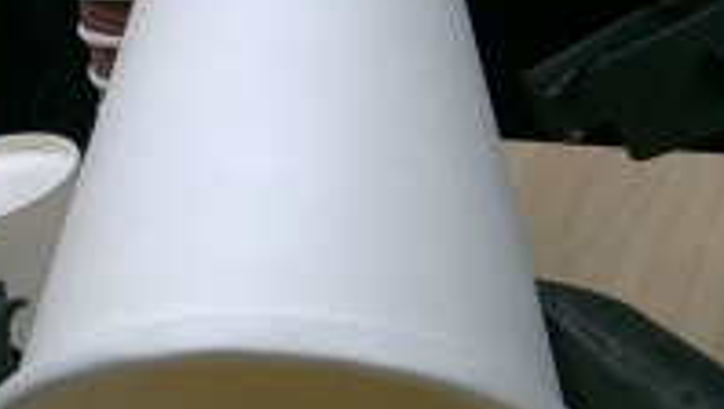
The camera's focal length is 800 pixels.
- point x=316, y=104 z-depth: 3 inches
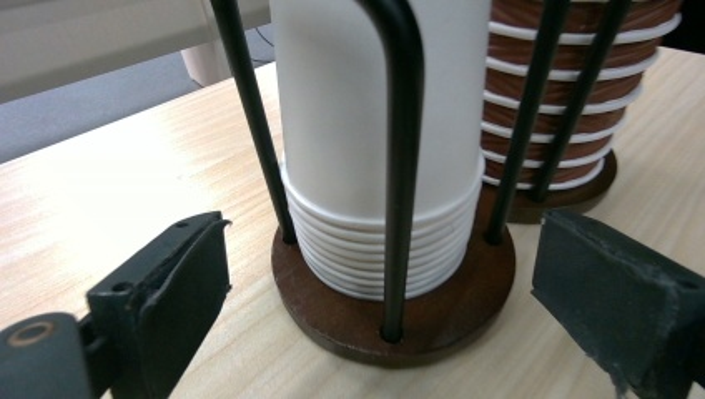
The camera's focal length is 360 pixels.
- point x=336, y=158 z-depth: 4 inches
